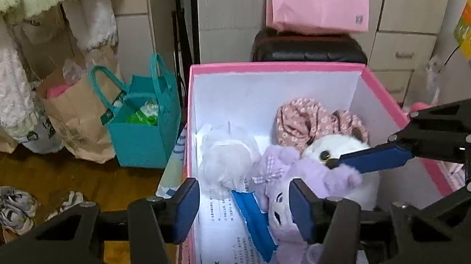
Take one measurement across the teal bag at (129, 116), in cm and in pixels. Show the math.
Actual span: about 27.4 cm
Opposite edges: (101, 122), (180, 106)
Apparent span = sqrt((180 - 101)^2 + (122 - 106)^2) = 81 px
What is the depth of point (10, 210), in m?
0.878
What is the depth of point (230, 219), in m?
0.298
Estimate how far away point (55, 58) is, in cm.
108.8
